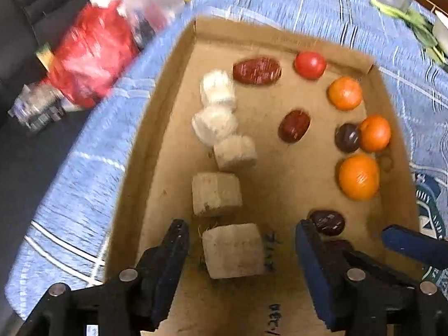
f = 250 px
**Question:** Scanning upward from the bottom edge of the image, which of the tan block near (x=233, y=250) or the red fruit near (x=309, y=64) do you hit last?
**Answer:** The red fruit

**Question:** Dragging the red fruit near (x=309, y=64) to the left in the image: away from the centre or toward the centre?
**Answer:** Toward the centre

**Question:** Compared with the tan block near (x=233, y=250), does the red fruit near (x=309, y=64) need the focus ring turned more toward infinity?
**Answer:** Yes

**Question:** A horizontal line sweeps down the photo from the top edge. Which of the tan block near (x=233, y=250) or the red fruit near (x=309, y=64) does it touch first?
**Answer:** The red fruit

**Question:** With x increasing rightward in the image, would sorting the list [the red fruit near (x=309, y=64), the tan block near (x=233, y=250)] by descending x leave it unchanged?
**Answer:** Yes

